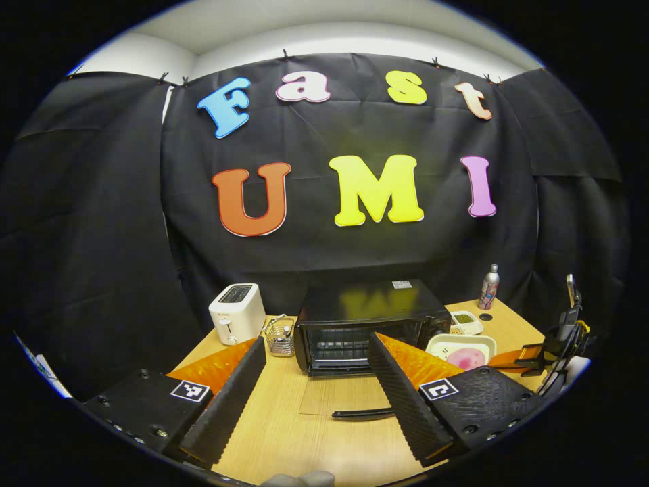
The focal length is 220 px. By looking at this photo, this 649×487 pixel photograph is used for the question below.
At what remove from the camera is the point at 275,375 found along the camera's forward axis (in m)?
0.43

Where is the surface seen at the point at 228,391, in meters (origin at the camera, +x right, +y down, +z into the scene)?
(-0.044, 0.077, 0.069)

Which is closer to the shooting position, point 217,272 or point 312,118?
point 312,118

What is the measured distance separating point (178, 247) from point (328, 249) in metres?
0.61

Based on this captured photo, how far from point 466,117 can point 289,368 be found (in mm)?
1236

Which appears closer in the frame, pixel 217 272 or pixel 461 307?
pixel 461 307

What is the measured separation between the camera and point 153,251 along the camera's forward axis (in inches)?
24.18

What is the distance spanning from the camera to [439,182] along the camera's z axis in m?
0.72

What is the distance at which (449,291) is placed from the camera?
774 millimetres

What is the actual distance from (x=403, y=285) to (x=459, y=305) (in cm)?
33.9

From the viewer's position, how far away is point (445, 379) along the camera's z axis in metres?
0.07

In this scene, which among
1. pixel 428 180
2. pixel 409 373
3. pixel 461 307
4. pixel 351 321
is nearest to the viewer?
pixel 409 373

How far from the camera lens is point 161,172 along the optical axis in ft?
2.20

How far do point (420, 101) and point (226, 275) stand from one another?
115.7 centimetres

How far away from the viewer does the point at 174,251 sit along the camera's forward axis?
0.72 meters

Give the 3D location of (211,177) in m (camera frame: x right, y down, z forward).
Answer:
(-0.433, -0.291, 0.715)

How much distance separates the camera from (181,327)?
69.8 cm

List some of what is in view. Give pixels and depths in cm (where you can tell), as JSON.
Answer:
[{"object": "little wire basket", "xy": [280, 336]}, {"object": "white toaster", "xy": [236, 313], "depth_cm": 51.0}, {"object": "white wall", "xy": [320, 34]}]
